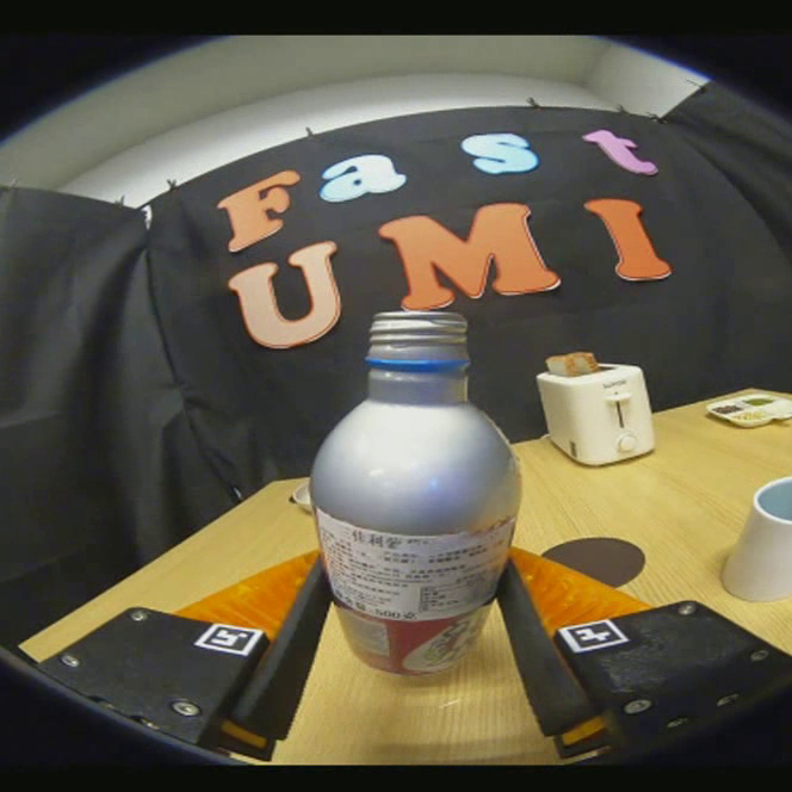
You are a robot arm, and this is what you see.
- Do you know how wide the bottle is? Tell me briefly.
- About 6.0 cm, judging by the image.
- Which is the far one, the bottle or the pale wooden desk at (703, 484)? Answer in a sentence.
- My answer is the pale wooden desk.
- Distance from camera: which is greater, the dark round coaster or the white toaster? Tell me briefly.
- Probably the white toaster.
